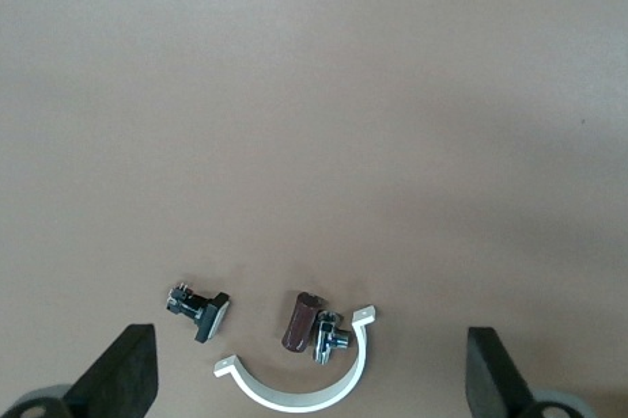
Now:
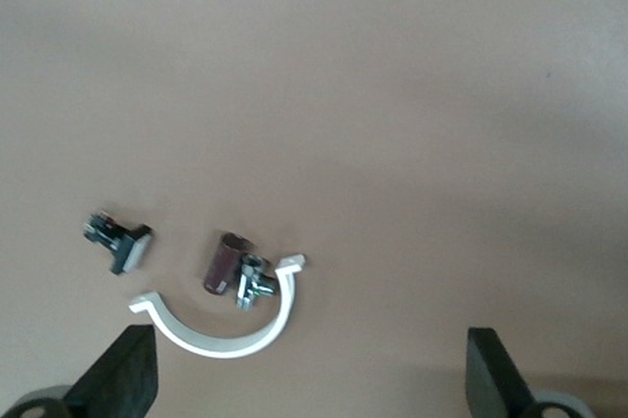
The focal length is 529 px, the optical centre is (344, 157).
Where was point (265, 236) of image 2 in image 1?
[337, 292]
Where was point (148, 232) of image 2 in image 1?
[227, 299]
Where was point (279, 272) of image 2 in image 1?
[355, 324]
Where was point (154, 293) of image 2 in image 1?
[233, 356]
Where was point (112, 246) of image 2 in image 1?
[195, 316]
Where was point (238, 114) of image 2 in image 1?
[305, 182]
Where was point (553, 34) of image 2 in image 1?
[583, 85]
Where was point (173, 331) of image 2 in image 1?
[254, 391]
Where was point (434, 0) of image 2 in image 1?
[475, 66]
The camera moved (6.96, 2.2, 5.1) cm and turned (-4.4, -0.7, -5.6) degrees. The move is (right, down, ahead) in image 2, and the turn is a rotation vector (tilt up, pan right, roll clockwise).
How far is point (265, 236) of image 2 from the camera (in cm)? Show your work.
Match in image 1: (337, 292)
Lens distortion: small
Corrected for the turn = (337, 292) rotated by (4.4, 0.7, 5.6) degrees = (333, 249)
Disparity in x = 333 − 265 = 68 px
Pixels from centre = 333 − 344 = -11 px
Depth = (focal length × move right − pixels from centre × move ahead) ÷ disparity = (529 × 6.96 − (-11) × 5.1) ÷ 68 = (3681.84 − (-56.1)) ÷ 68 = 3737.94 ÷ 68 = 55.0 cm
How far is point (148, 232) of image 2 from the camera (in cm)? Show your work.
Match in image 1: (227, 299)
Lens distortion: small
Corrected for the turn = (227, 299) rotated by (4.4, 0.7, 5.6) degrees = (225, 245)
Disparity in x = 225 − 148 = 77 px
Pixels from centre = 225 − 344 = -119 px
Depth = (focal length × move right − pixels from centre × move ahead) ÷ disparity = (529 × 6.96 − (-119) × 5.1) ÷ 77 = (3681.84 − (-606.9)) ÷ 77 = 4288.74 ÷ 77 = 55.7 cm
